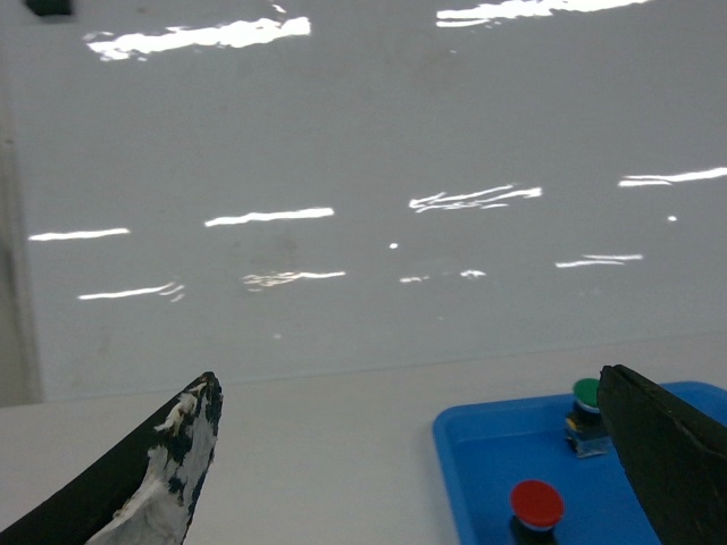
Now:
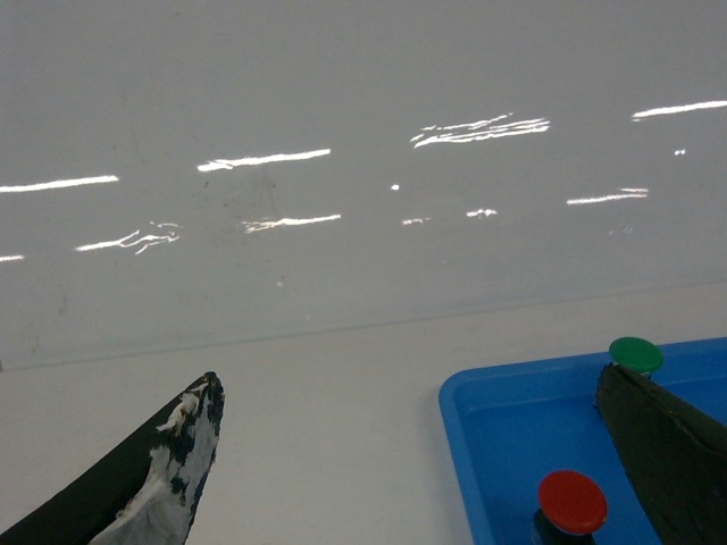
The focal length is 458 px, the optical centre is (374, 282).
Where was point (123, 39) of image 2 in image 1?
[178, 125]
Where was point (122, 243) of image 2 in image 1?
[160, 291]
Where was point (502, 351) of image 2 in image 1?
[489, 392]
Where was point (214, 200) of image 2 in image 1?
[242, 256]
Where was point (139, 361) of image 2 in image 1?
[167, 396]
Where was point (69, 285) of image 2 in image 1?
[111, 327]
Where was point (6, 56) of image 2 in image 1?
[83, 138]
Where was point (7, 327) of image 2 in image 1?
[53, 363]
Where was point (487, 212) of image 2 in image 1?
[480, 273]
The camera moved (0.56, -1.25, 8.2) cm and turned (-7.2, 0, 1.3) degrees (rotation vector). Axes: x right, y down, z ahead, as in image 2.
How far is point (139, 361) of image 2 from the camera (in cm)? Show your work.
In image 1: (167, 396)
Lens distortion: small
Corrected for the turn = (167, 396) rotated by (7.2, 0, -1.3) degrees = (174, 341)
Parallax in x = 174 - 139 = 35 px
Pixels from centre = 174 - 374 = -200 px
Depth = (focal length * move right - pixels from centre * move ahead) / parallax = (458 * 0.56 - (-200) * 8.2) / 35 = (256.48 - (-1640)) / 35 = 1896.48 / 35 = 54.2 cm
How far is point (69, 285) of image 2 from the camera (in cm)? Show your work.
In image 1: (111, 327)
Lens distortion: small
Corrected for the turn = (111, 327) rotated by (7.2, 0, -1.3) degrees = (113, 275)
Parallax in x = 113 - 69 = 44 px
Pixels from centre = 113 - 374 = -261 px
Depth = (focal length * move right - pixels from centre * move ahead) / parallax = (458 * 0.56 - (-261) * 8.2) / 44 = (256.48 - (-2140.2)) / 44 = 2396.68 / 44 = 54.5 cm
